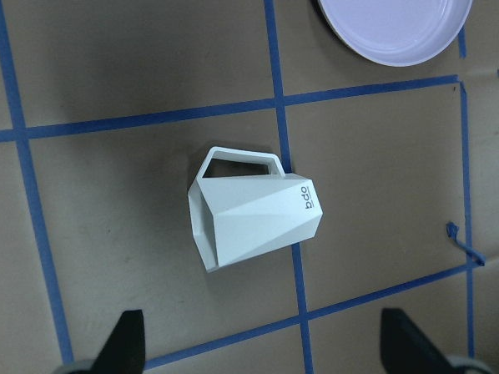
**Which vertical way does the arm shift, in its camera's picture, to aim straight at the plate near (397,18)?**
up

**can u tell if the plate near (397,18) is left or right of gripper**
right

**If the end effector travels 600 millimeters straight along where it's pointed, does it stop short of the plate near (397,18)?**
no

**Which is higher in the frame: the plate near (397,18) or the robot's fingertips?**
the plate near (397,18)

